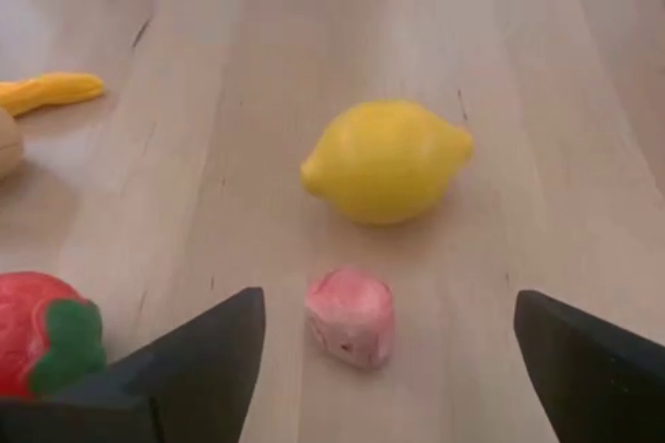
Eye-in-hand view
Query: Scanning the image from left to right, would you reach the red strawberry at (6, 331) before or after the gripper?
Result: before
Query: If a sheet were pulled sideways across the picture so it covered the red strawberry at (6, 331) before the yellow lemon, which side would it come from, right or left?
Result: left
